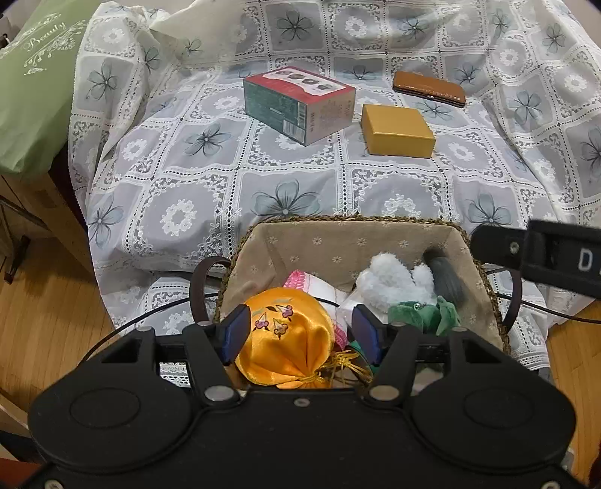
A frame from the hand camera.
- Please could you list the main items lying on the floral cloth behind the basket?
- Red and green box, gold-coloured box, brown case-like item
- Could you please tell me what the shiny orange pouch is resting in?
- The fabric-lined basket
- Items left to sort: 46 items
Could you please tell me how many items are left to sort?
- 46 items
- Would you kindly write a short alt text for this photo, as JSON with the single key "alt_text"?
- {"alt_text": "A black robot gripper in front of a lined basket of soft items, with boxes on a grey and white floral cloth behind it."}
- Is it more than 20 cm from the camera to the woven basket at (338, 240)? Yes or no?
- yes
